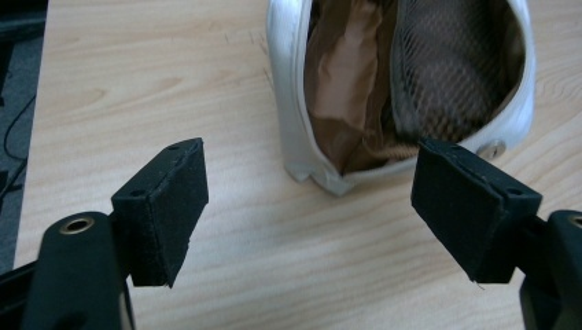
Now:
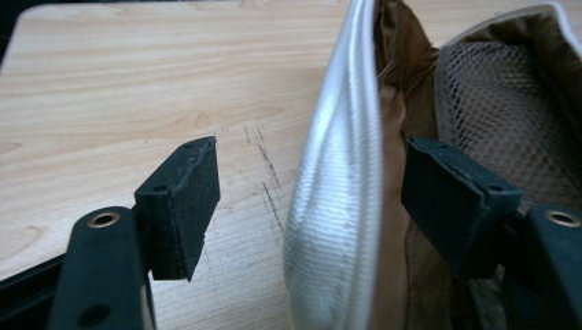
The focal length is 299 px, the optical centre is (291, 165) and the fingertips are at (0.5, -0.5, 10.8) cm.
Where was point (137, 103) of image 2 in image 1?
[163, 13]
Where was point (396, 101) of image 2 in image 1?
[375, 14]
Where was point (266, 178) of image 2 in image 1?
[266, 65]
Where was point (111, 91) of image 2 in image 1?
[141, 4]
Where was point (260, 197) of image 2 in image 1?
[260, 77]
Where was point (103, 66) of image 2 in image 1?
out of view
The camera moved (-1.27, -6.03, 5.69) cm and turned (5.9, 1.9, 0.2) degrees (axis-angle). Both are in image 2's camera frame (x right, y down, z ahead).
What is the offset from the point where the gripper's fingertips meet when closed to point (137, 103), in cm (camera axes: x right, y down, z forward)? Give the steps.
In image 1: (163, 13)
Lens distortion: small
With the camera's turn undone = (163, 13) rotated by (-5.9, -1.9, -0.2) degrees = (157, 49)
Parallax in y = 49 - 103 = -54 px
Pixels from centre = 49 - 165 = -116 px
Depth = (focal length * move down - pixels from centre * move ahead) / parallax = (299 * (-6.03) - (-116) * 5.69) / (-54) = (-1802.97 - (-660.04)) / (-54) = -1142.93 / (-54) = 21.2 cm
Right of the camera = (x - centre x) * depth / focal length = (137 - 291) * 21.2 / 299 = -10.9 cm
Down from the camera = (y - centre y) * depth / focal length = (103 - 165) * 21.2 / 299 = -4.4 cm
Offset = (right, down, depth) - fingertips = (-10.9, -4.4, 21.2) - (0.5, -0.5, 10.8) = (-11.4, -3.9, 10.4) cm
Is that point where the fingertips would close? no
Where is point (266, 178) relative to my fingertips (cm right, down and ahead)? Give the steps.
In image 1: (266, 65)
Lens distortion: small
With the camera's turn undone = (266, 65) rotated by (-5.9, -1.9, -0.2) degrees = (257, 98)
Parallax in y = 98 - 178 = -80 px
Pixels from centre = 98 - 165 = -67 px
Depth = (focal length * move down - pixels from centre * move ahead) / parallax = (299 * (-6.03) - (-67) * 5.69) / (-80) = (-1802.97 - (-381.23)) / (-80) = -1421.74 / (-80) = 17.8 cm
Right of the camera = (x - centre x) * depth / focal length = (266 - 291) * 17.8 / 299 = -1.5 cm
Down from the camera = (y - centre y) * depth / focal length = (178 - 165) * 17.8 / 299 = 0.8 cm
Offset = (right, down, depth) - fingertips = (-1.5, 0.8, 17.8) - (0.5, -0.5, 10.8) = (-2.0, 1.3, 7.0) cm
Is that point where the fingertips would close? no
